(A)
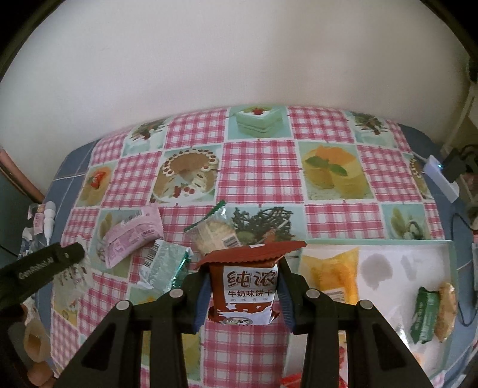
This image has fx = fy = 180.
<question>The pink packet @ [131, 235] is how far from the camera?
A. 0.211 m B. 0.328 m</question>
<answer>A. 0.211 m</answer>
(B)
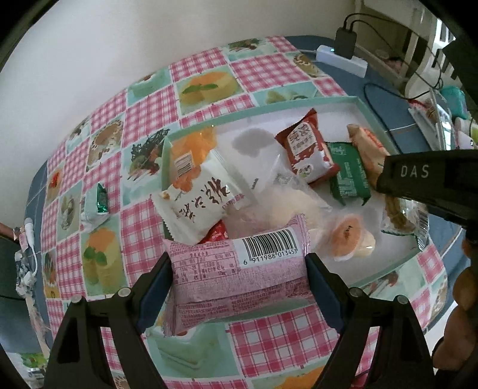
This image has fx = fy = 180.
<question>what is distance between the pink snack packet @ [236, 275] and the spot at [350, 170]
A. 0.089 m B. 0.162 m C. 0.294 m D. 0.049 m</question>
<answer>B. 0.162 m</answer>
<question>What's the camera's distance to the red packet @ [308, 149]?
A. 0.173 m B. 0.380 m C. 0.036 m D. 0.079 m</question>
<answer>A. 0.173 m</answer>
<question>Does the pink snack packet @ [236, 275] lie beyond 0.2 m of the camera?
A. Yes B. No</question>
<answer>B. No</answer>
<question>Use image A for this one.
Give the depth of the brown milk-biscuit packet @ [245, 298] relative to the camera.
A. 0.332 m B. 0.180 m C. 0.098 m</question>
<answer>C. 0.098 m</answer>
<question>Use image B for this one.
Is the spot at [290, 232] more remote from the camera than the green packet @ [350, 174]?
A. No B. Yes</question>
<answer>A. No</answer>
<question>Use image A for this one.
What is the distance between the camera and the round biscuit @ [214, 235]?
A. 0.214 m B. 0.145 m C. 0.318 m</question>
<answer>A. 0.214 m</answer>
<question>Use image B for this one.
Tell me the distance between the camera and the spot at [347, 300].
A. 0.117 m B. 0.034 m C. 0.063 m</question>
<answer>C. 0.063 m</answer>
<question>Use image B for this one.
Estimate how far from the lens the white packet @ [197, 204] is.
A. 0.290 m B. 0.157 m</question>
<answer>B. 0.157 m</answer>
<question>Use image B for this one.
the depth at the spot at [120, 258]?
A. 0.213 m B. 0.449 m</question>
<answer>A. 0.213 m</answer>
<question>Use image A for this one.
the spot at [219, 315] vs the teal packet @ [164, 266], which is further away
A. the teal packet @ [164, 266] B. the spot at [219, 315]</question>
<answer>A. the teal packet @ [164, 266]</answer>
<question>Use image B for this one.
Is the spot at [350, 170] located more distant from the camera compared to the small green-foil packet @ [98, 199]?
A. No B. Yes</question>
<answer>A. No</answer>
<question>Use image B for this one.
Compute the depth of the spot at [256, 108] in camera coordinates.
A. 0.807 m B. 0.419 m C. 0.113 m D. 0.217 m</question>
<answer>D. 0.217 m</answer>
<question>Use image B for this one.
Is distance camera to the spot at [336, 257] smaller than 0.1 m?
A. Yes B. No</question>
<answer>B. No</answer>
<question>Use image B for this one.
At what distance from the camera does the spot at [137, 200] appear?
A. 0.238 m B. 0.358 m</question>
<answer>A. 0.238 m</answer>
